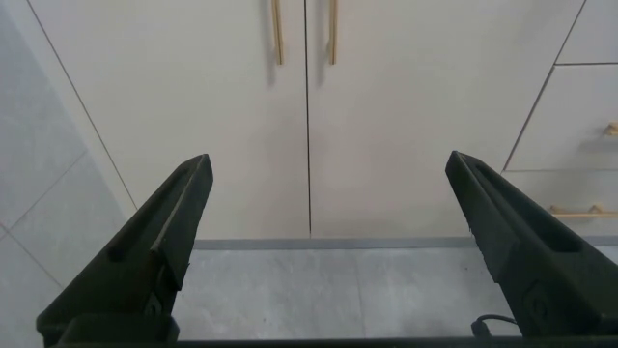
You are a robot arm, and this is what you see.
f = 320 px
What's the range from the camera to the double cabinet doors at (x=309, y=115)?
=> About 577 mm.
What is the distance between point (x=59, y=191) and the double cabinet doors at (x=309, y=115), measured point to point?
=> About 465 mm.
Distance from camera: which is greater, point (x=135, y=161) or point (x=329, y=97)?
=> Point (x=135, y=161).
